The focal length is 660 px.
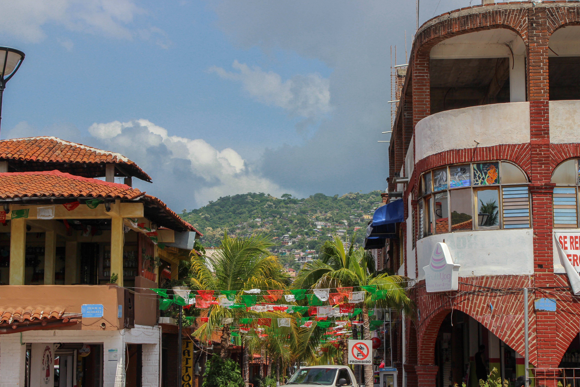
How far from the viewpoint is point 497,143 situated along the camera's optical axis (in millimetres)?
17126

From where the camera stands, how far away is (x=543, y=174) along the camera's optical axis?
1661cm

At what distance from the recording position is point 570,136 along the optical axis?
16.8 meters

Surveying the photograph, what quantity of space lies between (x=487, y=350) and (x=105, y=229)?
45.0ft

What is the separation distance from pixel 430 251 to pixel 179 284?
1207 centimetres

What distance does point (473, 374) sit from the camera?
74.0 feet

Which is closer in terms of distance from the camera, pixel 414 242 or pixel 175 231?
pixel 414 242

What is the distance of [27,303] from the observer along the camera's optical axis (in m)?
18.1

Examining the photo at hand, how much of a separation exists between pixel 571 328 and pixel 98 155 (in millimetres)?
15463

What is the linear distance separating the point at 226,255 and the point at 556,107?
39.2 feet

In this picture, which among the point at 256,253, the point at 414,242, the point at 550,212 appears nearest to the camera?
the point at 550,212

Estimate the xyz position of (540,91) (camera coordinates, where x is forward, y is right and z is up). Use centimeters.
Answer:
(1697, 649, 264)

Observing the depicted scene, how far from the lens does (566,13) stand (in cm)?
1712

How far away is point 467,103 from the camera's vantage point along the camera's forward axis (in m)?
25.4

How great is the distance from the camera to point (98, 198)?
697 inches

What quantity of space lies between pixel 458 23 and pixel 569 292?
761 cm

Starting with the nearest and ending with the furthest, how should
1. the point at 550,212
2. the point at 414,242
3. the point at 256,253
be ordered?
the point at 550,212 → the point at 414,242 → the point at 256,253

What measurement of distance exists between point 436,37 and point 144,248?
1216 centimetres

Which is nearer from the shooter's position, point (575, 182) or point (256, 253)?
point (575, 182)

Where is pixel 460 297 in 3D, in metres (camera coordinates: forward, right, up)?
(16.95, 4.41, -2.70)

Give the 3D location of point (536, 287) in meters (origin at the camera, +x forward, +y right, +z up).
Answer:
(16.15, 6.07, -2.33)

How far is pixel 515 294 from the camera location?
644 inches

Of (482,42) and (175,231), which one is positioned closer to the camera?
(482,42)
